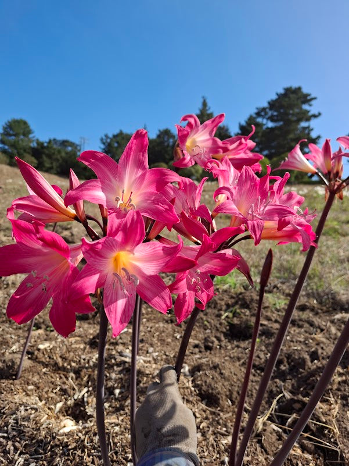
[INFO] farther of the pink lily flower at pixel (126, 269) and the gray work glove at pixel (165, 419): the gray work glove
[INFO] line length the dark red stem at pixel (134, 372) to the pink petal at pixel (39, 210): 0.27 metres
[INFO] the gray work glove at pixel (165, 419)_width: 0.10 metres
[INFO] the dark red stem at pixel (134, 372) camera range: 0.56 metres
